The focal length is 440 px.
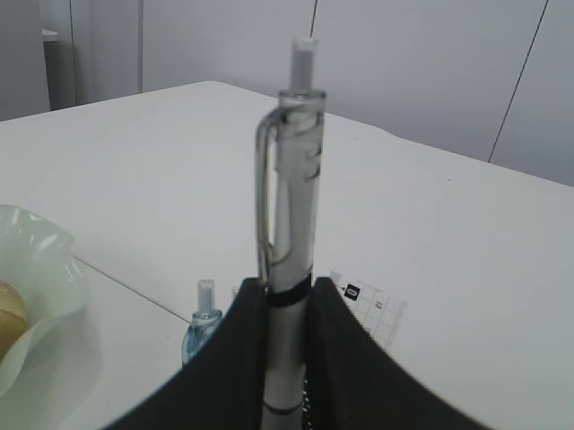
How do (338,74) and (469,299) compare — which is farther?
(338,74)

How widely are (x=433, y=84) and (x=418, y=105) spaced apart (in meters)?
0.05

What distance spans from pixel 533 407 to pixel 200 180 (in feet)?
1.31

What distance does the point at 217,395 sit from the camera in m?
0.07

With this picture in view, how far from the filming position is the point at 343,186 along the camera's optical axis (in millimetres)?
581

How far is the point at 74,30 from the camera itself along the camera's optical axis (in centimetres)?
133.2

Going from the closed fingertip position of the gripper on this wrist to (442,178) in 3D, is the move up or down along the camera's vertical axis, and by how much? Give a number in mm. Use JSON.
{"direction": "up", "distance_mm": 54}

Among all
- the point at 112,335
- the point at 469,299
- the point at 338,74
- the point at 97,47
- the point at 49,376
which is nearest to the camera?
the point at 49,376

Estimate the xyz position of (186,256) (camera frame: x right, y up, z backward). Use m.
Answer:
(-0.092, -0.053, -0.399)

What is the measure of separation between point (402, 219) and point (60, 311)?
0.37m

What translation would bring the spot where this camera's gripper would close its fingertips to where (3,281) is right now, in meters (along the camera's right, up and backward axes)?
(-0.172, -0.025, -0.148)

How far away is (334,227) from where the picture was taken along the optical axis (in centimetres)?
48.2

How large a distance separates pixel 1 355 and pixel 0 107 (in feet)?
3.58

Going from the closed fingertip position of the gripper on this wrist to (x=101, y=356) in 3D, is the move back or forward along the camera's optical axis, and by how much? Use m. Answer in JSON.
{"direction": "forward", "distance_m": 0.169}

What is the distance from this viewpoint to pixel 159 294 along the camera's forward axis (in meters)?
0.35

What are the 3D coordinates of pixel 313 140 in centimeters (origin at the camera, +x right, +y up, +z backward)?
(0.5, 1.2, -9.5)

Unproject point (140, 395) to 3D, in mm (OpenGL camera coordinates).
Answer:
(-90, -120, -269)

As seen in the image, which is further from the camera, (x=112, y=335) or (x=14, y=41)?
(x=14, y=41)

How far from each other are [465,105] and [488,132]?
0.215ft

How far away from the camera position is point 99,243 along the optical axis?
0.40 m

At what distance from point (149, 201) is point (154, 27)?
2.548ft

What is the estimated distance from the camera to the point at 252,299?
102 mm

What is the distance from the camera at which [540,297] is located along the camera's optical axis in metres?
0.41

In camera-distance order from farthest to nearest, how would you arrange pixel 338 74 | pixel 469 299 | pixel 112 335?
pixel 338 74 > pixel 469 299 > pixel 112 335

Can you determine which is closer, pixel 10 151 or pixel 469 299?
pixel 469 299

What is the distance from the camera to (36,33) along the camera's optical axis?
1.16m

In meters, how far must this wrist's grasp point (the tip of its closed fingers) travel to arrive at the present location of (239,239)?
0.32
